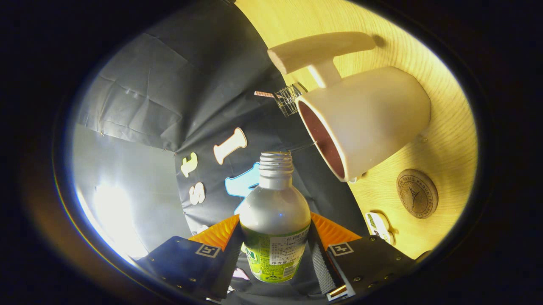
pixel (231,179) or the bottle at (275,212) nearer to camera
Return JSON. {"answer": "bottle at (275,212)"}
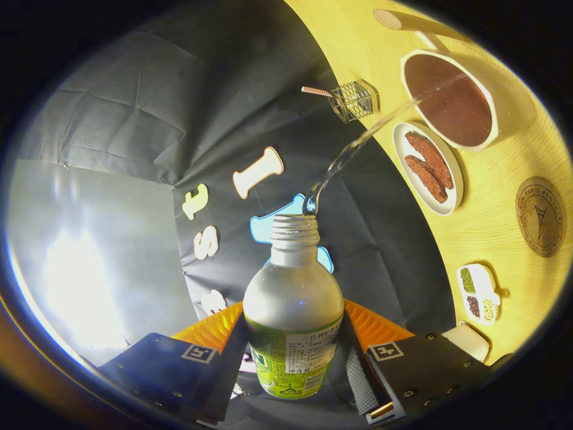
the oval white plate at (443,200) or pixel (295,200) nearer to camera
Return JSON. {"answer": "oval white plate at (443,200)"}
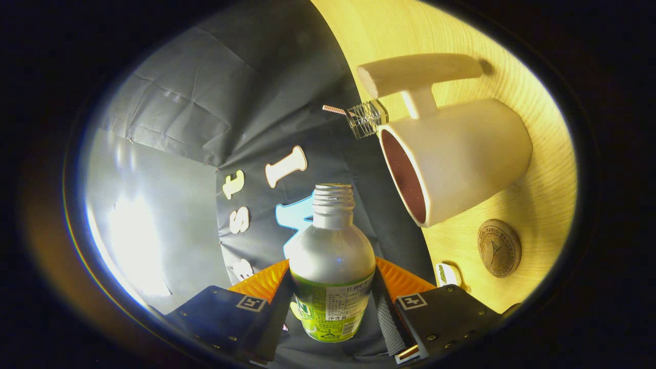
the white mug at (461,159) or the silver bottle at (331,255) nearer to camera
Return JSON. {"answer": "white mug"}
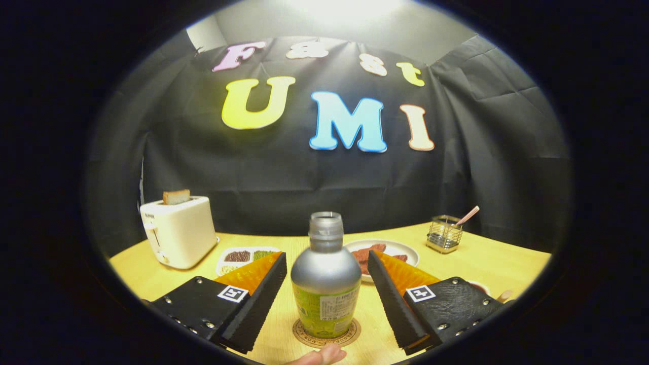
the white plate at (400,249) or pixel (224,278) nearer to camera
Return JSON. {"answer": "pixel (224,278)"}
